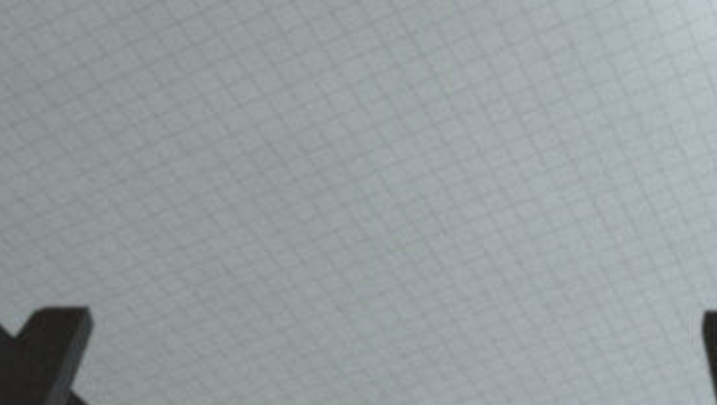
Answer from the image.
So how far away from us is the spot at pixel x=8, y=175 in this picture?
approx. 50.8 cm
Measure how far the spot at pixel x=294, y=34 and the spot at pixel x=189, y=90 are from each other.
approx. 5.7 cm
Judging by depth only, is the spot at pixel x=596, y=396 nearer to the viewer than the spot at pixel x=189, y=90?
no
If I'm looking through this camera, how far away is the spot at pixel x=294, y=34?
approx. 44.8 cm
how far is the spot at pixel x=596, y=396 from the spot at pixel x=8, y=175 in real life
approx. 33.7 cm
